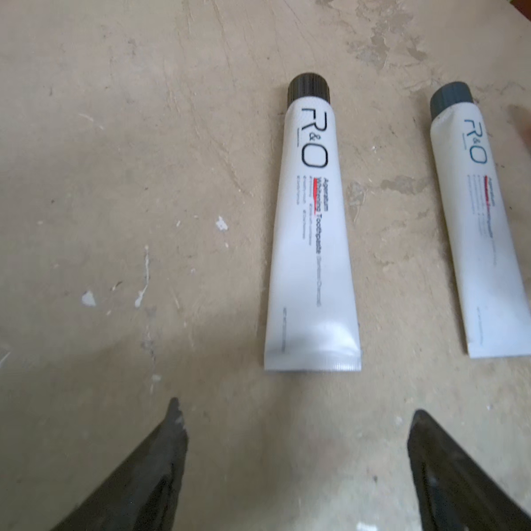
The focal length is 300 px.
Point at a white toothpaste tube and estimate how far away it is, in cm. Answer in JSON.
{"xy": [312, 314], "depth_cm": 14.9}
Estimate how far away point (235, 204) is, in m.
0.175
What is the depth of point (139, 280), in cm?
14.8
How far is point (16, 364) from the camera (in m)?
0.126
